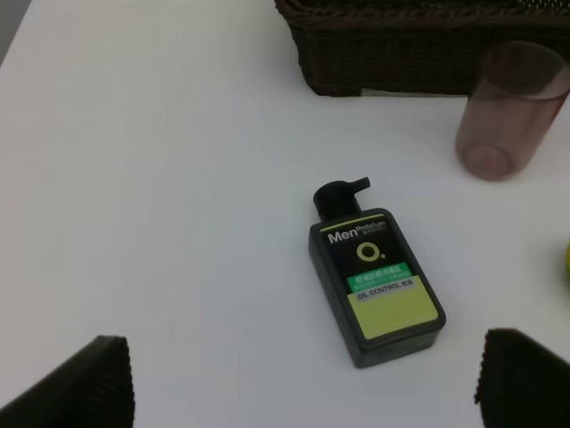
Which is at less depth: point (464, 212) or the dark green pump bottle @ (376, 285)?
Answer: Of point (464, 212) and the dark green pump bottle @ (376, 285), the one in front from the camera's view is the dark green pump bottle @ (376, 285).
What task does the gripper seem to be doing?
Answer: It seems to be getting ready to pick up the bottle lying on the table, though it isn't holding it yet.
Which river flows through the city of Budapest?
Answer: The Danube flows through Budapest.
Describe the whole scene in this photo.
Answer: A dark pump bottle with a green and yellow label lies on a white surface, with a translucent pinkish cup to its upper right. A dark brown woven basket is at the top of the picture, and a bit of something yellow shows at the right edge. Two dark gripper fingers are visible in the bottom corners.
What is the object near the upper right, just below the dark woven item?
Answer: It is a see-through, pinkish-brown cup.
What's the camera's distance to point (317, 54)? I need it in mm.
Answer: The distance between the lens and point (317, 54) is 495 mm.
